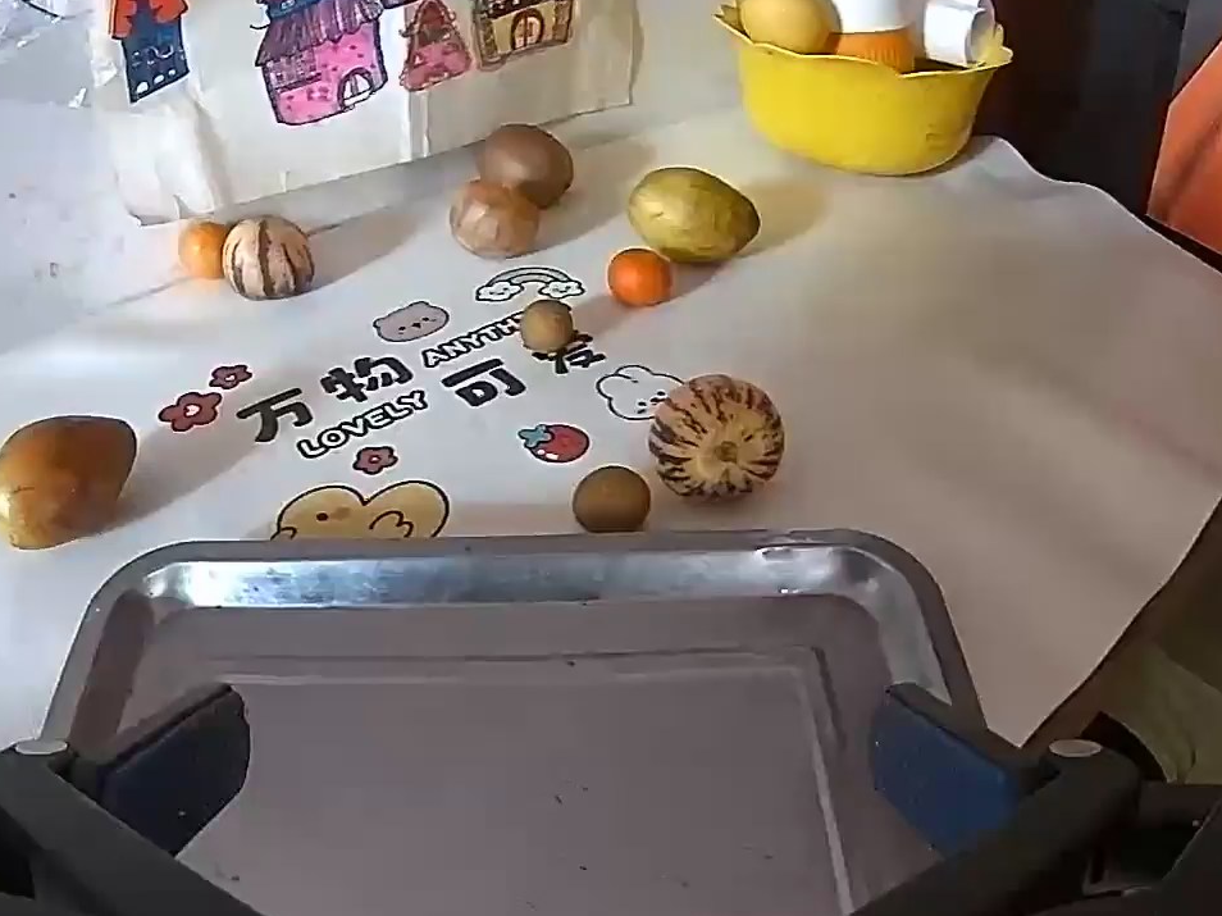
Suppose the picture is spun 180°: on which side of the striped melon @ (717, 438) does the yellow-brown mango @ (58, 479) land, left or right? right
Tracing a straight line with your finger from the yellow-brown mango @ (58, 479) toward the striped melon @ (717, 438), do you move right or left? right
